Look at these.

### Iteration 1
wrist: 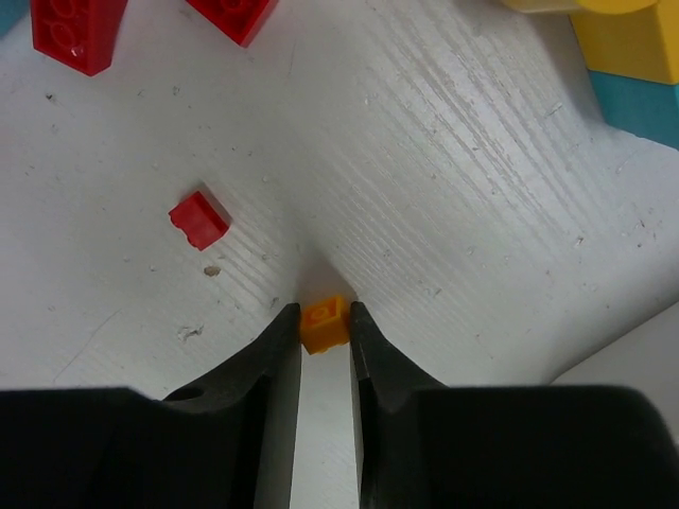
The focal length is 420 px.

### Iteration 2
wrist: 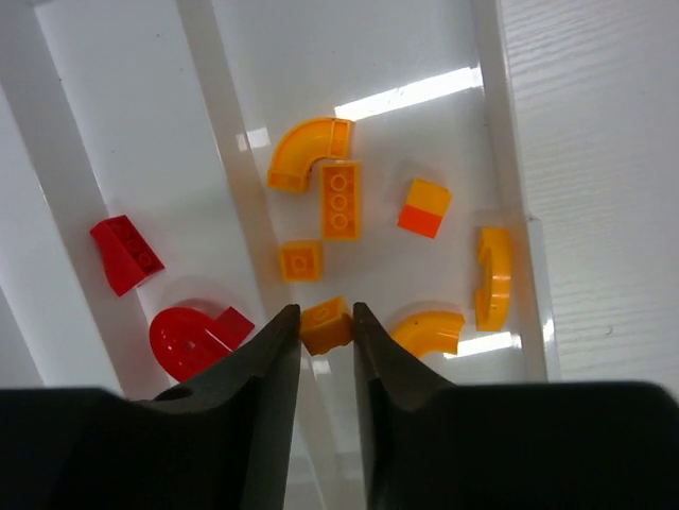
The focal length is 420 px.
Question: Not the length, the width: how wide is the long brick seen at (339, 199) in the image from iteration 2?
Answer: 16 millimetres

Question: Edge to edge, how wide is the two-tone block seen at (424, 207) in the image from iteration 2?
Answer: 16 millimetres

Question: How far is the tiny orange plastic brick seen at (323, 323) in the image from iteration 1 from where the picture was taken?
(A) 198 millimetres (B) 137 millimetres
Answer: (B)

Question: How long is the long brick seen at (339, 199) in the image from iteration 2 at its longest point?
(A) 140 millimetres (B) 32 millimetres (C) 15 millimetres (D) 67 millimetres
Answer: (B)

